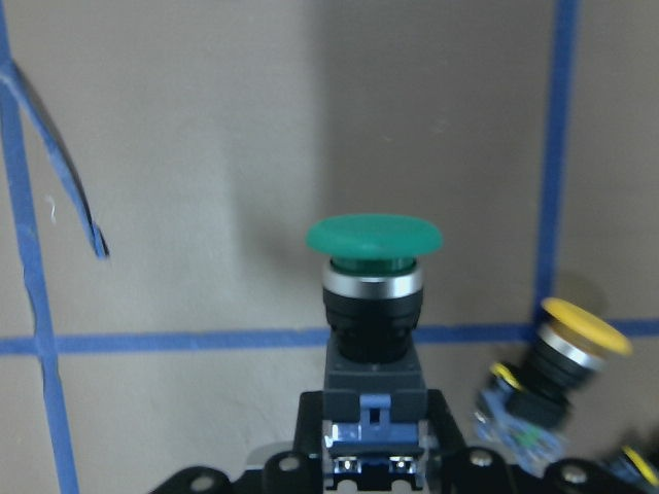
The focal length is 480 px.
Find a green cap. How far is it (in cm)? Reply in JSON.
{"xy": [383, 244], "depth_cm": 12.9}
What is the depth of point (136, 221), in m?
0.22
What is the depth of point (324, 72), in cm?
20.6
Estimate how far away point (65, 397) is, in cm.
23.7
